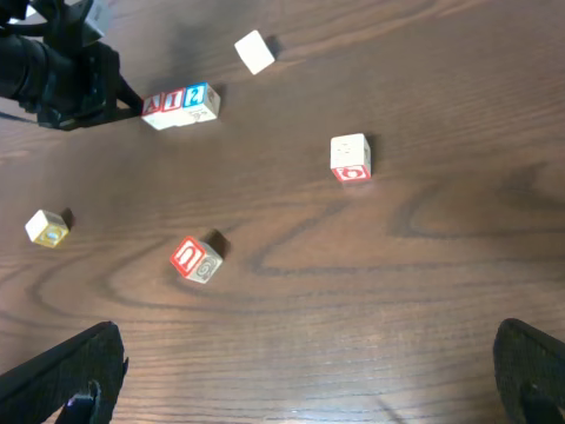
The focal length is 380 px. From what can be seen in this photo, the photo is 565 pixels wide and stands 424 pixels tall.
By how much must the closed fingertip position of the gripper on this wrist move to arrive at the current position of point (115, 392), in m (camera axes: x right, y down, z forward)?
(-0.046, 0.010, 0.002)

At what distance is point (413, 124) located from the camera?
1.125ft

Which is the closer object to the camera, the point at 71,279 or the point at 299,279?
the point at 299,279

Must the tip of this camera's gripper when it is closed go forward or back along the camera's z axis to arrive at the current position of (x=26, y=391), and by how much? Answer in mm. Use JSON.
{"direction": "back", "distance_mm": 27}

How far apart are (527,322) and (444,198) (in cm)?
10.9

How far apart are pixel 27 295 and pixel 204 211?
0.856ft

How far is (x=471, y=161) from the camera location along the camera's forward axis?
0.31 m

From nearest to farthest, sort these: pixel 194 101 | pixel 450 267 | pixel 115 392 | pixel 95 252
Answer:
pixel 115 392, pixel 450 267, pixel 194 101, pixel 95 252

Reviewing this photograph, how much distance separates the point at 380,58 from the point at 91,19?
0.956 feet

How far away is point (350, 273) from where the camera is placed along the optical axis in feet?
1.05

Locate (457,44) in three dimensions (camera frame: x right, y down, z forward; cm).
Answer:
(16.7, -16.0, 35.2)

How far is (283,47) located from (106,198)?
281 mm

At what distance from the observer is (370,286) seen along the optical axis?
311 mm

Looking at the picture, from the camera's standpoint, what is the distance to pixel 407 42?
0.38 m

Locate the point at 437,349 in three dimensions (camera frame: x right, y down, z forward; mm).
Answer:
(114, 101, 275)

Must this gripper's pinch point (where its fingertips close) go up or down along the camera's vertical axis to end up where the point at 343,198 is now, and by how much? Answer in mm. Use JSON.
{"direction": "up", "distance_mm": 47}

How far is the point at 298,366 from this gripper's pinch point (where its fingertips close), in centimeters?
23.8

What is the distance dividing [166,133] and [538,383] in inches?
18.28

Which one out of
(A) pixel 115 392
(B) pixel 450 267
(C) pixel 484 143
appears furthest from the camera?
(C) pixel 484 143

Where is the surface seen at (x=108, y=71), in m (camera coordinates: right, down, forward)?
(-0.169, -0.138, 0.380)

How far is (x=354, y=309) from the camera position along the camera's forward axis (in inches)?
12.19

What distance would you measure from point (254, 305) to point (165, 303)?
0.335 feet

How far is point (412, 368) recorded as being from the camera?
0.911 ft

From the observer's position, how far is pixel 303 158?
14.97 inches

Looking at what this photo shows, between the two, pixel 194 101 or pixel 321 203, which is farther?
pixel 194 101

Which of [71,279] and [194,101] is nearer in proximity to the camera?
[194,101]

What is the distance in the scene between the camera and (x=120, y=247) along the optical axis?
0.44m
